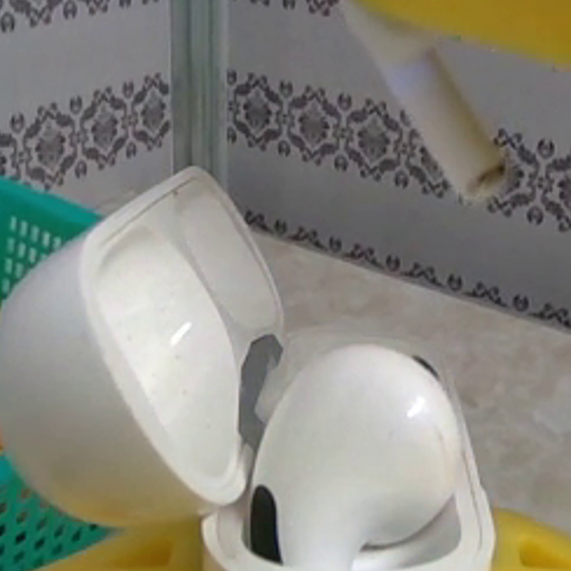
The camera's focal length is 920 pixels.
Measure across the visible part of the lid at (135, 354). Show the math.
True size ≈ 2.1 cm
Edge pixels: (66, 243), (227, 501)
Size in the image = sqrt((227 - 66)^2 + (501 - 243)^2) = 304 px
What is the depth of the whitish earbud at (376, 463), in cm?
6.7
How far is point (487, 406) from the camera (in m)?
0.565
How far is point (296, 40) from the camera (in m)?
0.789
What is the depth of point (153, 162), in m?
0.845
